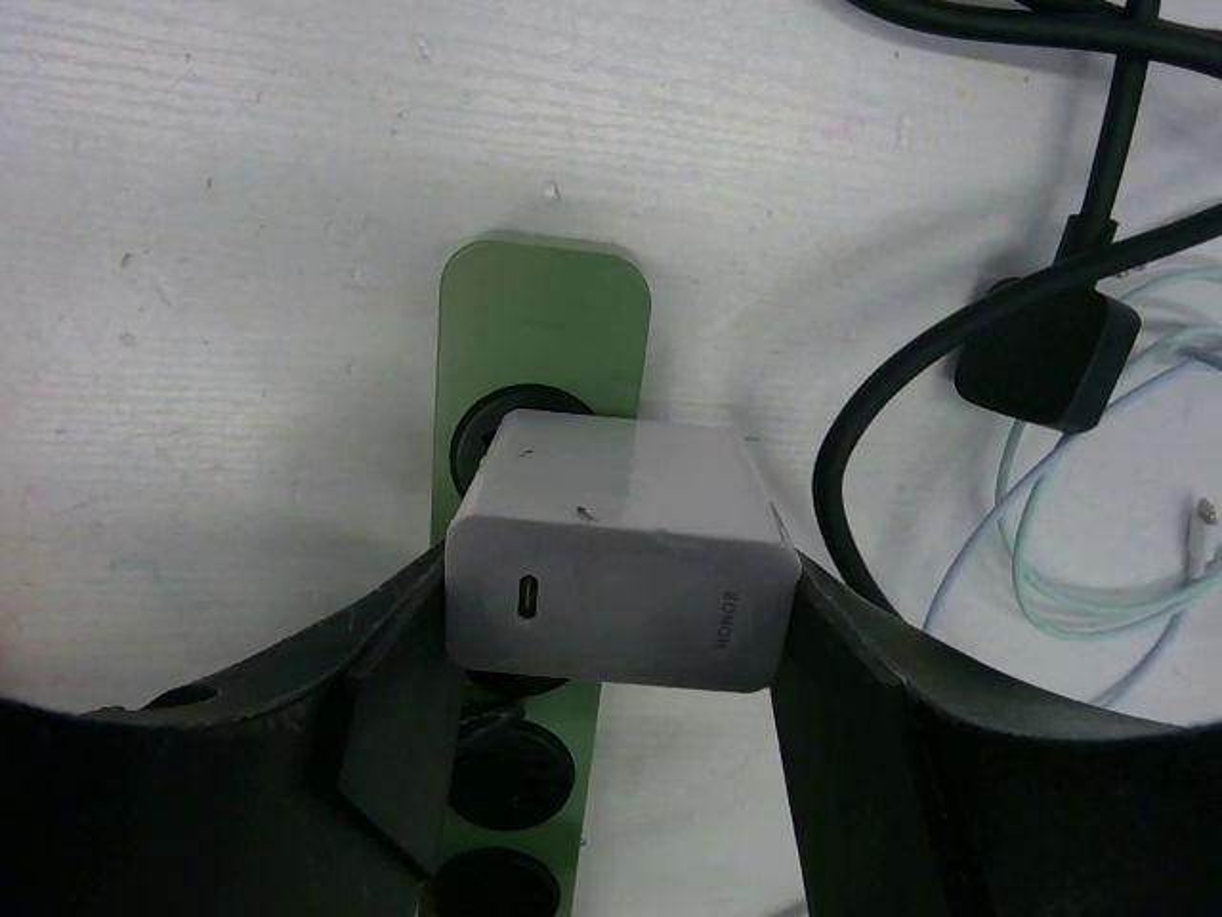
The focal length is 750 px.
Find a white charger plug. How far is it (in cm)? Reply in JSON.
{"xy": [621, 553], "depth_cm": 11.5}
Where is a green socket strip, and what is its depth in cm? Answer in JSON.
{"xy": [537, 310], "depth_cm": 16.1}
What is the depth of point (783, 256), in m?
0.194
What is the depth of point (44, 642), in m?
0.203
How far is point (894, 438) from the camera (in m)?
0.216
